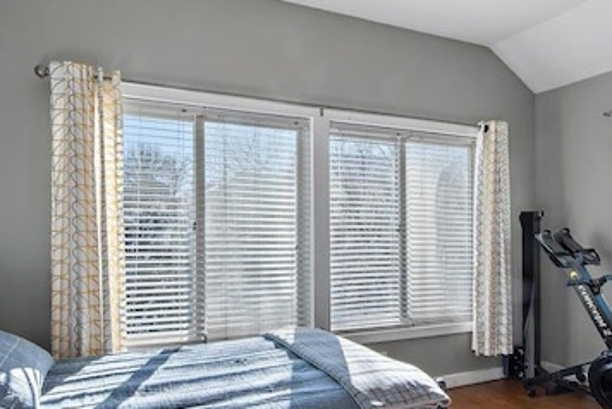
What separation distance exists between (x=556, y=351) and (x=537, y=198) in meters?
1.33

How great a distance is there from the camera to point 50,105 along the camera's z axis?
2413 millimetres

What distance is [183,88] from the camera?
111 inches

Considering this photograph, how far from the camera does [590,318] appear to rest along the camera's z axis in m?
3.81

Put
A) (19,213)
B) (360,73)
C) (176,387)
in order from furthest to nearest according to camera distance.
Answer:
(360,73) → (19,213) → (176,387)

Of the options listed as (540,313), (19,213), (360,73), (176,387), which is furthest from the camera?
(540,313)

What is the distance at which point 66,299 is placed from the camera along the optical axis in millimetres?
2320

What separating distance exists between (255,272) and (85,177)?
1.28 metres

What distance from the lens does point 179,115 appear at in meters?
2.88

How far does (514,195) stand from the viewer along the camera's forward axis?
4327 mm

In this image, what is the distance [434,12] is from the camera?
3519mm

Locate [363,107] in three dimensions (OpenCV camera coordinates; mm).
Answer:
(407, -742, 3548)

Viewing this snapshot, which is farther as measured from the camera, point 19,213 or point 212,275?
point 212,275

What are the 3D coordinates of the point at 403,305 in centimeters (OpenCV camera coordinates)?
(74, 80, 378)

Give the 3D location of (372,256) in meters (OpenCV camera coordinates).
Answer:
(0.48, 0.40, 3.64)

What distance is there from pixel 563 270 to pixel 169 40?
3.61 m

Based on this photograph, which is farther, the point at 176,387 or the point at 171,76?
the point at 171,76

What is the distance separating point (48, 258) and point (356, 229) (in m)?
2.15

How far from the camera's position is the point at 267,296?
3.14 m

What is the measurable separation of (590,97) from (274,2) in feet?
8.93

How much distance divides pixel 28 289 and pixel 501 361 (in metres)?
3.81

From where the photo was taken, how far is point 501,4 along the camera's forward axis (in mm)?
3453

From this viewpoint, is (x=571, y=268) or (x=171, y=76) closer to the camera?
(x=171, y=76)
